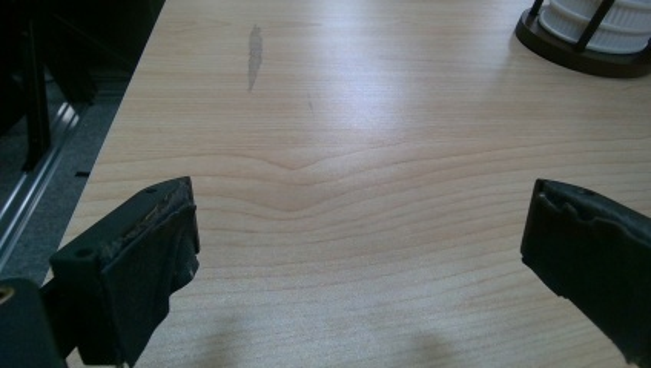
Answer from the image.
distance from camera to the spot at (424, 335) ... 113 mm
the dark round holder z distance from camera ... 242 mm
